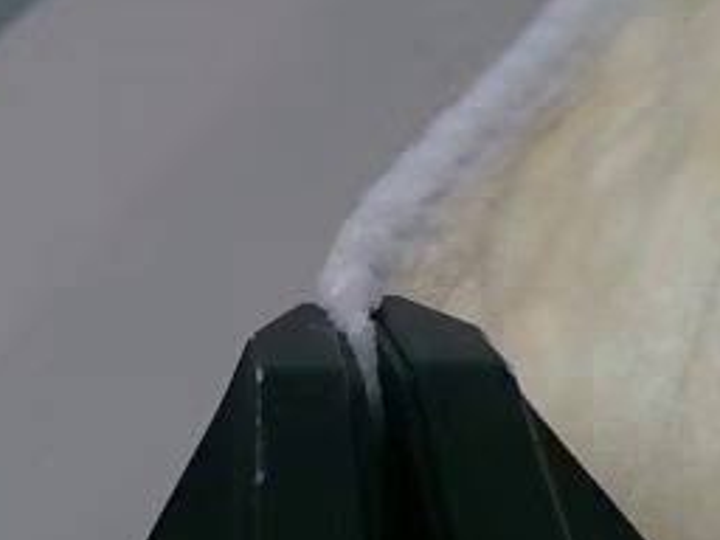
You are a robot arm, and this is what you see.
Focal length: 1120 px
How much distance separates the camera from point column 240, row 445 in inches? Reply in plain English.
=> Point column 240, row 445 is at a depth of 2.9 inches.
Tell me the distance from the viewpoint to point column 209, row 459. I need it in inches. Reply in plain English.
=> Point column 209, row 459 lies at roughly 2.9 inches from the camera.
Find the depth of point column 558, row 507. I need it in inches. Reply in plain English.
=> Measured from the camera, point column 558, row 507 is 2.8 inches away.
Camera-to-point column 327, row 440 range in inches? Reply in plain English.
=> Point column 327, row 440 has a depth from the camera of 2.9 inches.
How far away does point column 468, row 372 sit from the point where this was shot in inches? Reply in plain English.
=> Measured from the camera, point column 468, row 372 is 3.1 inches away.
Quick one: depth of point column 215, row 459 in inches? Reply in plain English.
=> Looking through the camera, point column 215, row 459 is about 2.9 inches away.
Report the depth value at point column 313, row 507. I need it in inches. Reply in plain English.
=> The camera depth at point column 313, row 507 is 2.7 inches.
